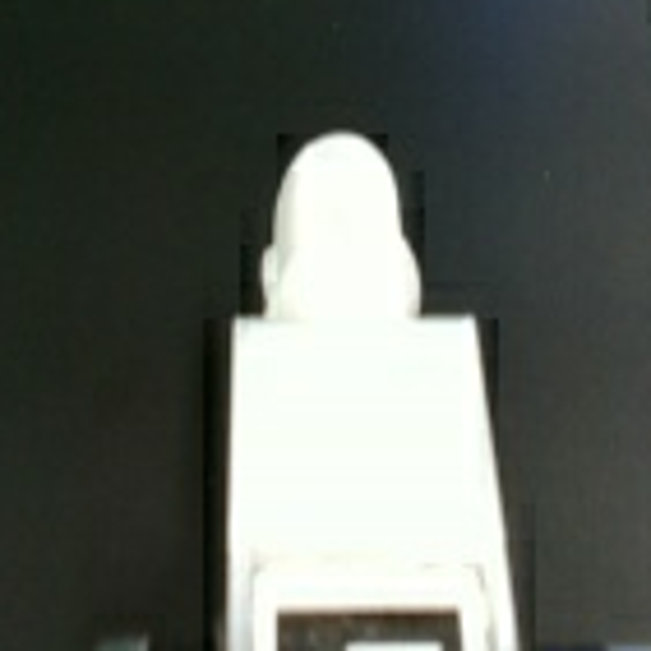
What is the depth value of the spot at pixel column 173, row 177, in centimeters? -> I'd say 14.5 cm.
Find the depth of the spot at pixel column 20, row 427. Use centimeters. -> Its depth is about 12.1 cm.
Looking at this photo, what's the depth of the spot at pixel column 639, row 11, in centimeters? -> 17.2 cm from the camera.
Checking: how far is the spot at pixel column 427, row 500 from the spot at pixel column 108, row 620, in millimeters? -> Roughly 56 mm.
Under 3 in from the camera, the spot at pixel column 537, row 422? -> no
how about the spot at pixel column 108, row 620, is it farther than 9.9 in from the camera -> no
